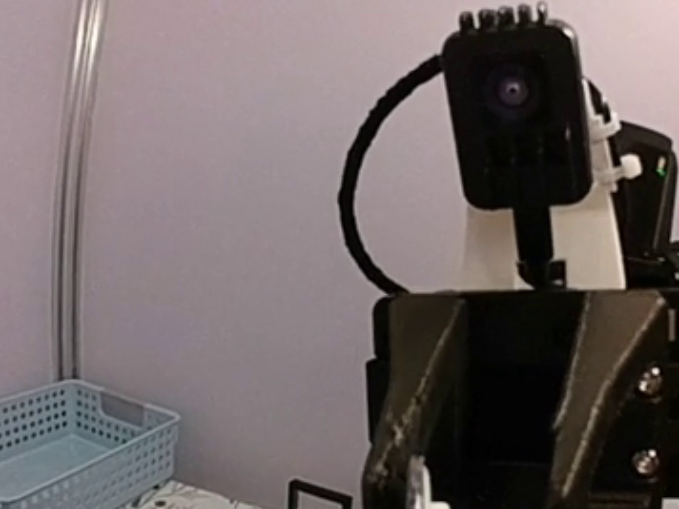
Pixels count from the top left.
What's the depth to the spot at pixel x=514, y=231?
18.6 cm
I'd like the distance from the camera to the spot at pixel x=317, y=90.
73.8 cm
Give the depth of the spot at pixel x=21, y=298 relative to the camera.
80.3 cm
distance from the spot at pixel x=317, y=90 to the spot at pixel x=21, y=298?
47.2 cm
